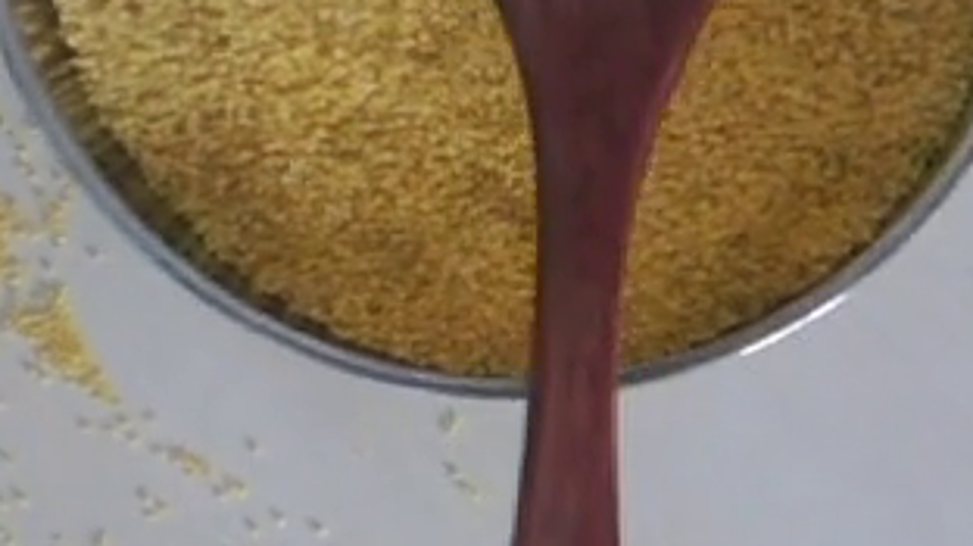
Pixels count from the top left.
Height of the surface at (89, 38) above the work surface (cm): 5.4
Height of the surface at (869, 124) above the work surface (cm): 5.3
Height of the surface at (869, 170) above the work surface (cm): 5.3
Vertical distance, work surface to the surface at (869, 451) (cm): 0.0
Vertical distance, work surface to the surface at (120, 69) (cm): 5.3
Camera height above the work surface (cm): 26.5
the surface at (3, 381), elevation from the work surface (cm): 0.0
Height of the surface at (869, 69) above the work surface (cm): 5.1
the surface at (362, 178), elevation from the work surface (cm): 5.1
